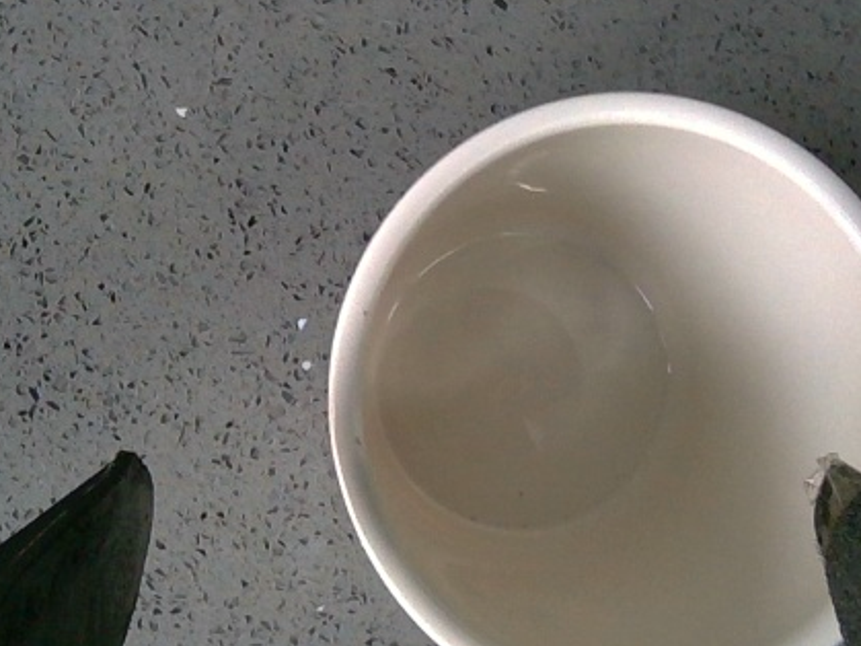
Forward gap along the gripper's axis between gripper tips and the mug at pixel (617,321)?
Answer: about 9.9 cm
Relative to my fingertips, how far to the side is the mug at pixel (617,321)?
Answer: 4.5 cm to the right
